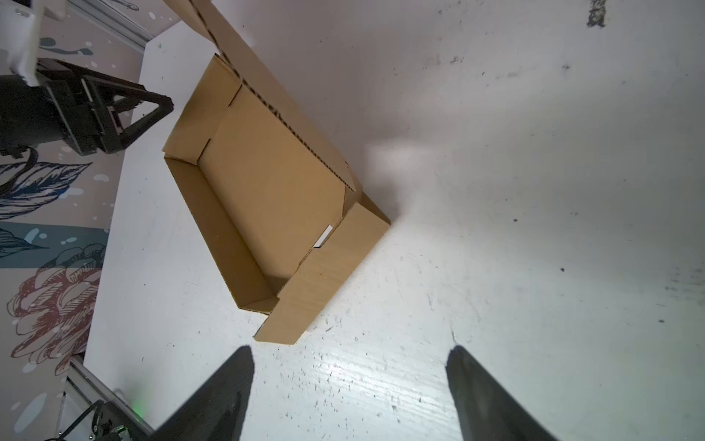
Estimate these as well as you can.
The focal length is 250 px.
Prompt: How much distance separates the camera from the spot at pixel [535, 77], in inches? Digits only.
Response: 7.9

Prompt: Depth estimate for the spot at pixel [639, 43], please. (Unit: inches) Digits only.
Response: 6.8

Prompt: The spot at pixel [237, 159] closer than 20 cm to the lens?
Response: no

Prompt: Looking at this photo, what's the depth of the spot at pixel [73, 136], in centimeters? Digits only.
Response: 23.9

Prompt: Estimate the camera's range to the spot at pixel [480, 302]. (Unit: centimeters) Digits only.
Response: 19.8

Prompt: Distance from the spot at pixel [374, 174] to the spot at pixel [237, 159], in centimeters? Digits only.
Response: 21.9

